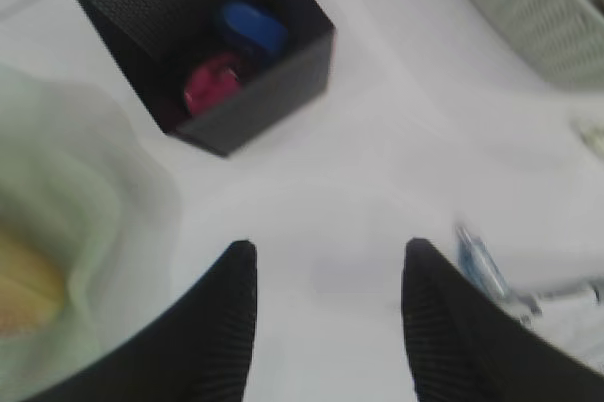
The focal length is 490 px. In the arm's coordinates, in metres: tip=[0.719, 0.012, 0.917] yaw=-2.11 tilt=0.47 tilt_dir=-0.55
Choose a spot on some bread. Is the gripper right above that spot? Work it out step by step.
Bread: at (32, 282)
Going straight down, the gripper lands at: (324, 229)
Offset right in the picture ≈ -0.135 m
Offset up in the picture ≈ -0.021 m
Picture right, in the arm's axes = (cos(yaw), sin(yaw)) = (cos(-2.11), sin(-2.11)) = (-0.513, -0.858)
Picture up, in the arm's axes = (-sin(yaw), cos(yaw)) = (0.858, -0.513)
Move = offset right × picture right + offset up × picture up = -0.135 × (-0.513, -0.858) + (-0.021) × (0.858, -0.513) = (0.051, 0.127) m
New position = tip + move = (0.719, 0.012) + (0.051, 0.127) = (0.770, 0.139) m
Length of the move = √(0.051² + 0.127²) = 0.137 m
Lined up (within 0.02 m)? 0.137 ≥ 0.02, so no
